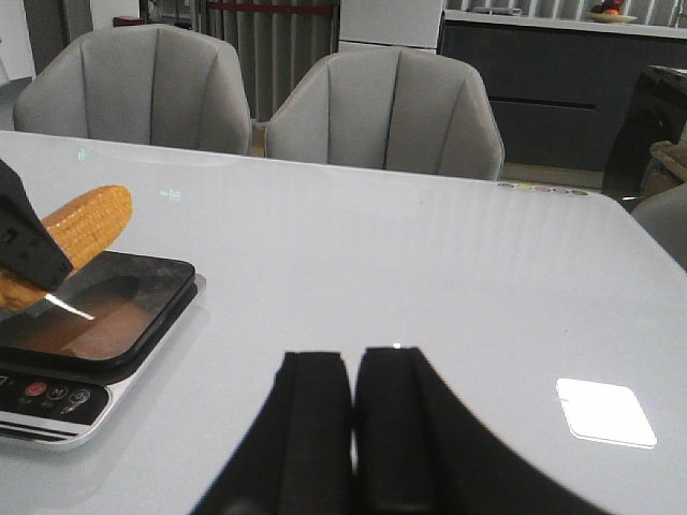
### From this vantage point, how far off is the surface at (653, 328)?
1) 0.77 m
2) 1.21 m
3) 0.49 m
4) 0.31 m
3

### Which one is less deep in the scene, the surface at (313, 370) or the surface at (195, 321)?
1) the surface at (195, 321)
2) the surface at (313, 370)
2

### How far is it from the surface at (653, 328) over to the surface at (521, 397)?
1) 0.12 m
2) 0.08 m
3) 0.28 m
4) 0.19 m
4

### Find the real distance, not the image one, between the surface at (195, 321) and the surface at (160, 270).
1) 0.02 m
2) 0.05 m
2

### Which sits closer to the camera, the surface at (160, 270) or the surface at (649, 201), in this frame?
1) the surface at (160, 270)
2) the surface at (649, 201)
1

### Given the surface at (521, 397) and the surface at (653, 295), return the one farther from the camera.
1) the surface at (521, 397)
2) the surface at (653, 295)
2

